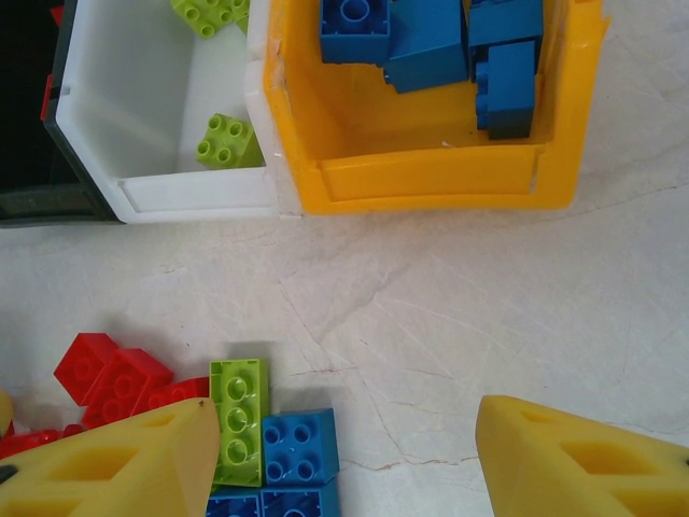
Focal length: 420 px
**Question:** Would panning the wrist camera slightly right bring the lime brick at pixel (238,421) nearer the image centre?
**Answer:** no

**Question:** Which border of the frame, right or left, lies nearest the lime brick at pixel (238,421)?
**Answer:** left

